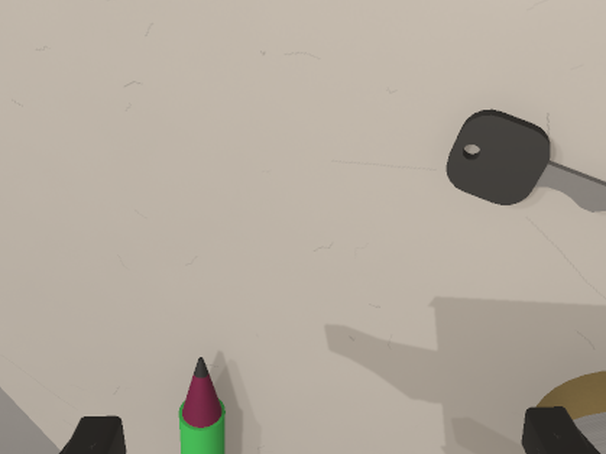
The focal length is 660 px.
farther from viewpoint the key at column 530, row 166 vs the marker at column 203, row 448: marker
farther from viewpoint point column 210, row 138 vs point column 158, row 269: point column 158, row 269
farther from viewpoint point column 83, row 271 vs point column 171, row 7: point column 83, row 271
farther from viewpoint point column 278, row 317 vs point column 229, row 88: point column 278, row 317
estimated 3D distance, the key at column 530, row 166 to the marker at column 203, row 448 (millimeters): 149
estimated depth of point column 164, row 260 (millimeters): 205
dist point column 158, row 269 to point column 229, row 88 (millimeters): 69
